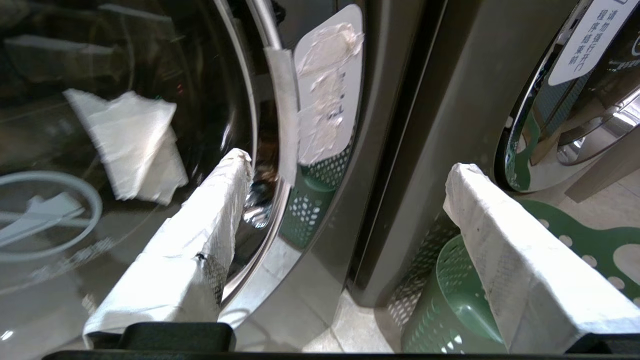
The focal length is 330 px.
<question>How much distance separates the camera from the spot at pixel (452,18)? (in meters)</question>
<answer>0.245 m</answer>
